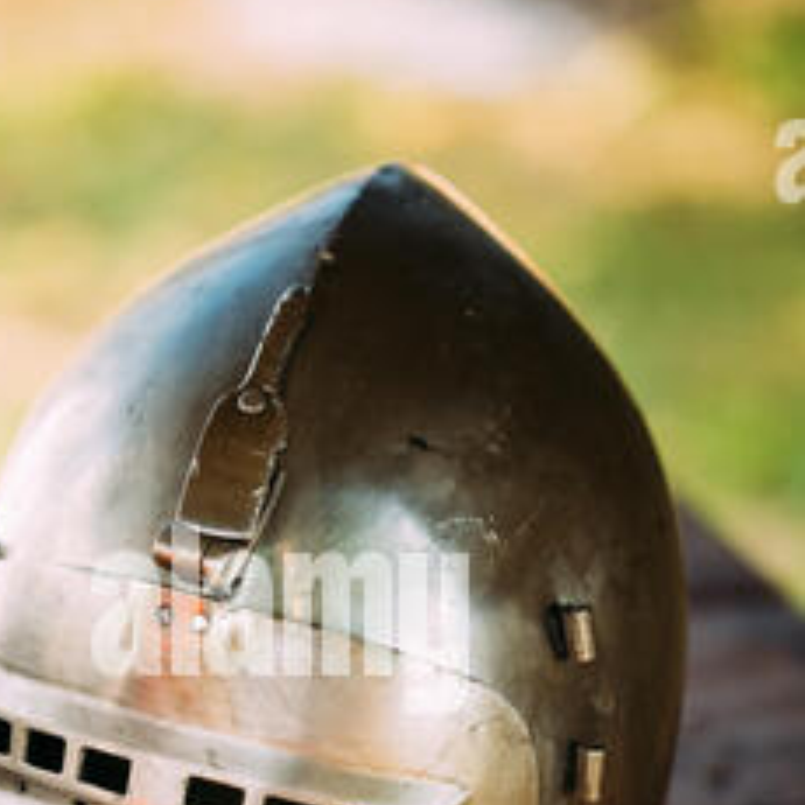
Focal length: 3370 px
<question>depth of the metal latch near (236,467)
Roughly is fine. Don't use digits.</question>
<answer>eight hundred ninety-three millimetres</answer>
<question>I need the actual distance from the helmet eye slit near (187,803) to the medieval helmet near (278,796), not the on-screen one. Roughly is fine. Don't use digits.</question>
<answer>twenty-six millimetres</answer>
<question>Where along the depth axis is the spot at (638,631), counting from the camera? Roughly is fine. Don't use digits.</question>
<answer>nine hundred forty-one millimetres</answer>
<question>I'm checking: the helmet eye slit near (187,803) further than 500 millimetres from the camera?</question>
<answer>yes</answer>
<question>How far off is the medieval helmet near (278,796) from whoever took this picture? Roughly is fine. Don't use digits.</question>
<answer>eight hundred ninety-two millimetres</answer>
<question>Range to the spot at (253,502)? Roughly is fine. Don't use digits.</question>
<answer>eight hundred ninety-one millimetres</answer>
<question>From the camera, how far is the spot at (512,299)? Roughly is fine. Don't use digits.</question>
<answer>nine hundred forty-two millimetres</answer>
